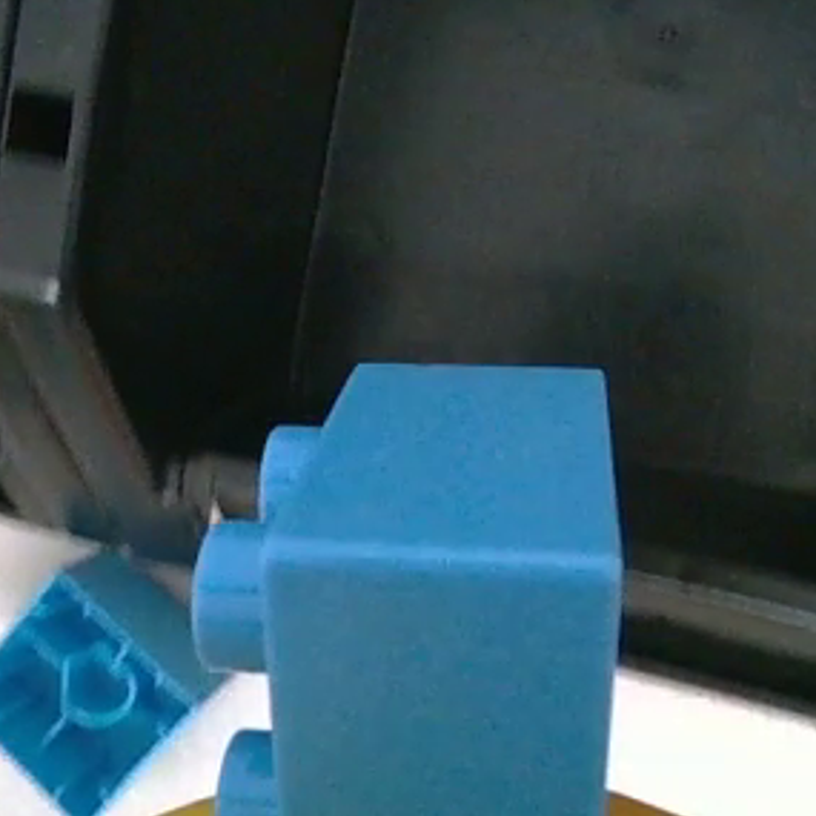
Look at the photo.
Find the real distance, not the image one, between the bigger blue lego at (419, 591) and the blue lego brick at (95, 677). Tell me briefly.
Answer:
Straight line: 145 millimeters.
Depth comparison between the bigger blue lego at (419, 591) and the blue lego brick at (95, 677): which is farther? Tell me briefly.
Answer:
The blue lego brick is the farther one.
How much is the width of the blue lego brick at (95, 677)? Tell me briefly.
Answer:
Around 37 millimeters across.
